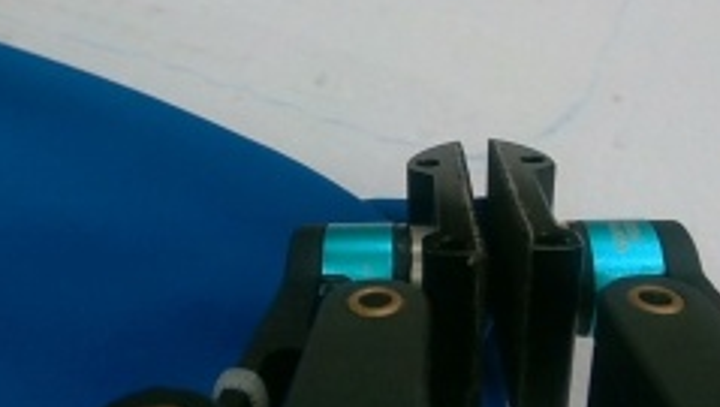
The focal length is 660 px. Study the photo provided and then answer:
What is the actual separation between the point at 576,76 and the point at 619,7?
0.032 m

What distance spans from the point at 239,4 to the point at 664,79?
0.141m

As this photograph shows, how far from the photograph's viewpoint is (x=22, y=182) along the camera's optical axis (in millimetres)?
174

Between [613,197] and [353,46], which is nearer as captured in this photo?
[613,197]

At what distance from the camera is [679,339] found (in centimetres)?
6.3

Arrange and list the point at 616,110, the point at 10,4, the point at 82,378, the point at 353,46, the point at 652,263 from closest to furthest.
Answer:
the point at 652,263 → the point at 82,378 → the point at 616,110 → the point at 353,46 → the point at 10,4

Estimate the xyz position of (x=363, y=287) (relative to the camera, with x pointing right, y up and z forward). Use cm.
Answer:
(0.0, -1.0, 7.6)

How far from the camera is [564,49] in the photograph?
189 mm

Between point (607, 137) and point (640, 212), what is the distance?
0.025 m

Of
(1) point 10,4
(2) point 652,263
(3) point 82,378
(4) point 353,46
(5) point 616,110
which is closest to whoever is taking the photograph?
(2) point 652,263

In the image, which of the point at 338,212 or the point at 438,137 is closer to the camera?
the point at 338,212

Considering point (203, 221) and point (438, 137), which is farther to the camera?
point (438, 137)

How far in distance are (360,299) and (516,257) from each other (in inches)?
0.98

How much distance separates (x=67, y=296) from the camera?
0.519 ft

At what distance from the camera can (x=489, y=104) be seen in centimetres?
18.2

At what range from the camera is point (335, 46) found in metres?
0.208

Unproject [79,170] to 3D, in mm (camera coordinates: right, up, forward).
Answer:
(-71, 8, 173)

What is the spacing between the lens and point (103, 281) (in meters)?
0.156

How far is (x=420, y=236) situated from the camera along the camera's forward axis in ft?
0.295

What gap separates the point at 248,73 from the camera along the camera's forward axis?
20.8cm

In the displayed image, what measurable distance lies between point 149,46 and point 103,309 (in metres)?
0.105

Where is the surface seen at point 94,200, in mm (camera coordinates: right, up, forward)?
(-65, 1, 168)
